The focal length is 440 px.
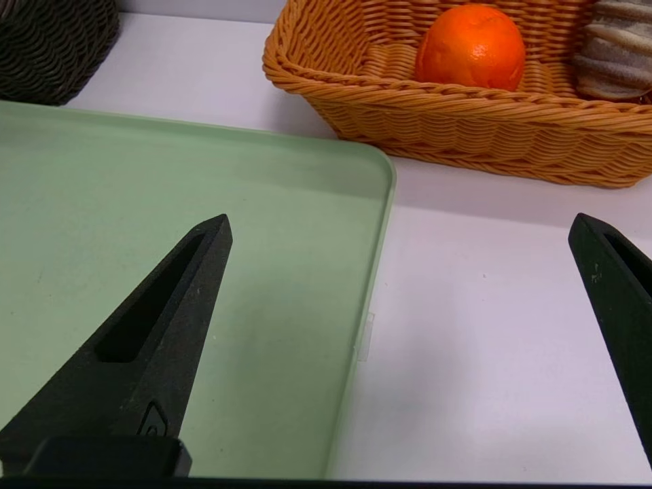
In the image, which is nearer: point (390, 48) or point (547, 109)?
point (547, 109)

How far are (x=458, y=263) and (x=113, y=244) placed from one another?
23.4 centimetres

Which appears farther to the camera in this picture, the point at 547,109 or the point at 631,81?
the point at 631,81

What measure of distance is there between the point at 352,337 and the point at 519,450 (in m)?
0.106

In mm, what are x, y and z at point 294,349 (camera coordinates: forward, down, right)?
(258, 61, -18)

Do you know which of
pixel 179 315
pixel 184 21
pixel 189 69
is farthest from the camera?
pixel 184 21

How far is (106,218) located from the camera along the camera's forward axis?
0.327 m

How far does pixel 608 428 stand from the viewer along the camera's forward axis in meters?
0.216

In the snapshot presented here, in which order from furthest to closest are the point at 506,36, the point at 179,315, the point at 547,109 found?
1. the point at 506,36
2. the point at 547,109
3. the point at 179,315

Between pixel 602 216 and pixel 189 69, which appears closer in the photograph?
pixel 602 216

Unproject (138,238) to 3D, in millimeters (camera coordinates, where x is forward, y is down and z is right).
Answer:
(314, -4, -128)

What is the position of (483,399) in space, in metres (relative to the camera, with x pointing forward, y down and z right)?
(0.232, 0.084, 0.086)

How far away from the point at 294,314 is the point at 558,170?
0.666ft

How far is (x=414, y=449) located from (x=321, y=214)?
0.524 feet

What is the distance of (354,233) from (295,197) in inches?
2.10

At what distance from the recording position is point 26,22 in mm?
339

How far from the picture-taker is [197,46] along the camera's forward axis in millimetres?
439

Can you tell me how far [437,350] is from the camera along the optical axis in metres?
0.249

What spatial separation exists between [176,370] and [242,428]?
170mm

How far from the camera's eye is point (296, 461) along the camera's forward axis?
0.740ft

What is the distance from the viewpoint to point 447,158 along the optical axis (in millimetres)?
315

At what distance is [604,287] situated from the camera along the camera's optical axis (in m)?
0.096

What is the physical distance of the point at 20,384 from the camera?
266 millimetres
